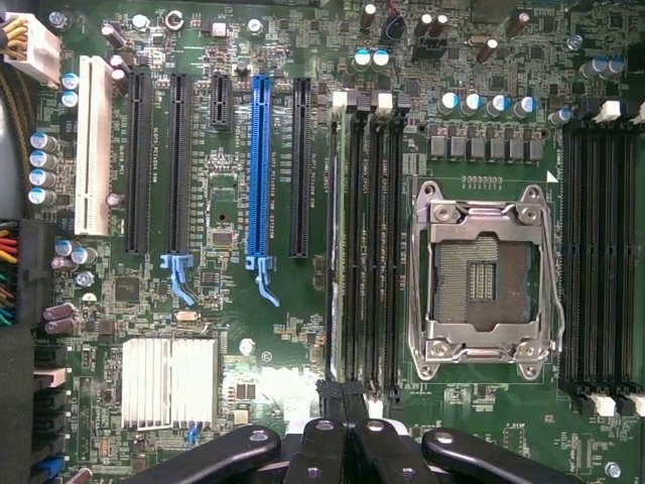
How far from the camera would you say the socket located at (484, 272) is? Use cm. 20.6 cm
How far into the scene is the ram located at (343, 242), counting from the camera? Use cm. 20.2 cm
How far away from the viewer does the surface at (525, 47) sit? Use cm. 21.1 cm
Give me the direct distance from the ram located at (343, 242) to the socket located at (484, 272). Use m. 0.075 m
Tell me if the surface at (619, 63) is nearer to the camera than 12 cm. no
